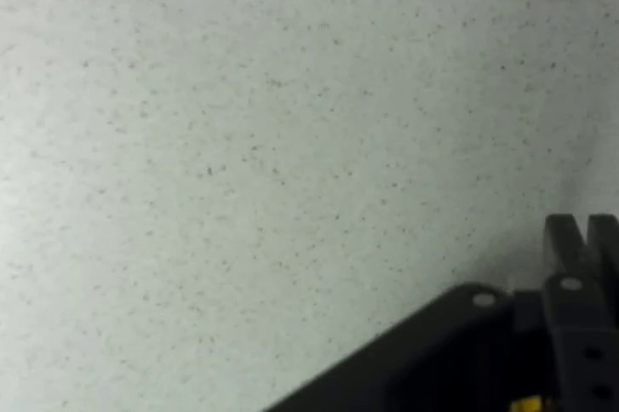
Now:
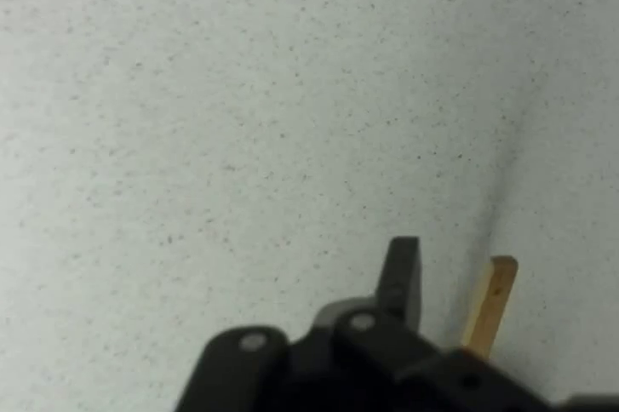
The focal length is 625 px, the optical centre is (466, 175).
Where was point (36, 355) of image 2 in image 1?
[67, 306]
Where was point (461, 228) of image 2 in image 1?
[555, 156]
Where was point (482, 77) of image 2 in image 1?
out of view
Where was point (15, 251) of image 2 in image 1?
[31, 186]
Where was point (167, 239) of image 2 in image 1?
[206, 171]
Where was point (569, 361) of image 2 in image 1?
out of view
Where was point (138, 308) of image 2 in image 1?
[179, 252]
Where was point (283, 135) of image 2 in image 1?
[337, 42]
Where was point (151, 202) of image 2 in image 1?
[184, 126]
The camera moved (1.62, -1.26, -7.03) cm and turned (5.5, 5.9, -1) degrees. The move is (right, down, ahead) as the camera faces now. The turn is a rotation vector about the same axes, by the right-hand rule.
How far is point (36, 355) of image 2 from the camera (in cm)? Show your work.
In image 1: (67, 306)
Lens distortion: small
Without the rotation = (67, 306) rotated by (-5.5, -5.9, 1) degrees = (-46, 375)
Parallax in x = -46 - 36 = -82 px
Pixels from centre = -46 - 466 = -512 px
Depth = (focal length × move right - pixels from centre × move ahead) / parallax = (625 × 1.62 - (-512) × (-7.03)) / (-82) = (1012.5 - 3599.36) / (-82) = -2586.86 / (-82) = 31.5 cm
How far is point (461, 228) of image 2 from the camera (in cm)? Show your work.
In image 1: (555, 156)
Lens distortion: small
Without the rotation = (555, 156) rotated by (-5.5, -5.9, 1) degrees = (490, 217)
Parallax in x = 490 - 461 = 29 px
Pixels from centre = 490 - 466 = 24 px
Depth = (focal length × move right - pixels from centre × move ahead) / parallax = (625 × 1.62 - 24 × (-7.03)) / 29 = (1012.5 - (-168.72)) / 29 = 1181.22 / 29 = 40.7 cm
